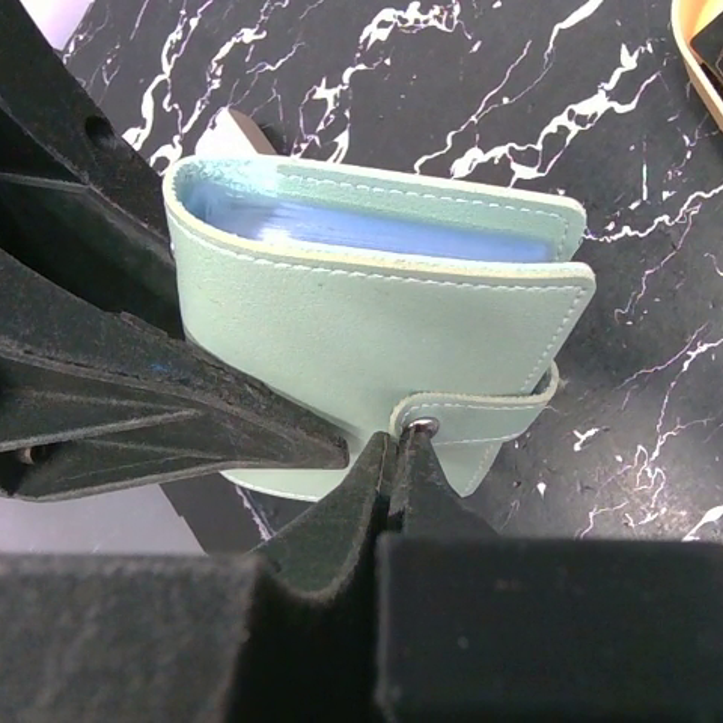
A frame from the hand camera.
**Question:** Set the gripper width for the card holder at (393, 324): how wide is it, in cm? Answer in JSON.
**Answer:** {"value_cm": 7.2}

